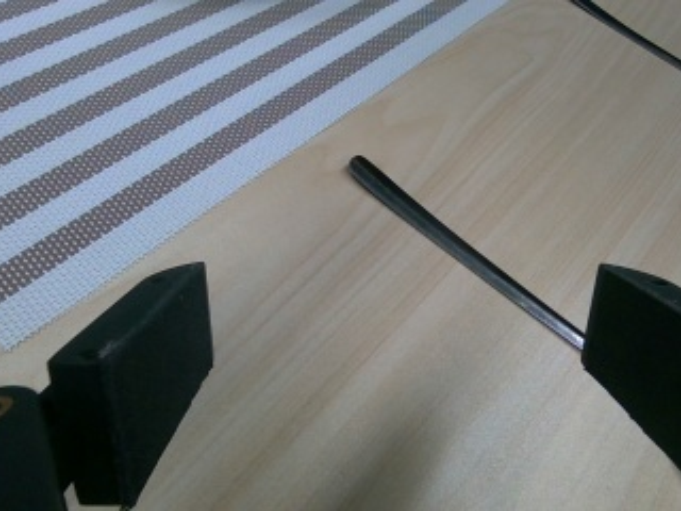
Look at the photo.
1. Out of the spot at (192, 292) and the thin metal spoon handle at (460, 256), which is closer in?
the spot at (192, 292)
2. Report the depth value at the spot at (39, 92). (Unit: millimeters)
approximately 181 millimeters
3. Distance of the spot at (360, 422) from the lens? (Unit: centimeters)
approximately 14 centimeters
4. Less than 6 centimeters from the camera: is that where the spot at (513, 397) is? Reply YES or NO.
NO
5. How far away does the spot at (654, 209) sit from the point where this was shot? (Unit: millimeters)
approximately 190 millimeters
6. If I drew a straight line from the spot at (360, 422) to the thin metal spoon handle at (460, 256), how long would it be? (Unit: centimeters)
approximately 7 centimeters
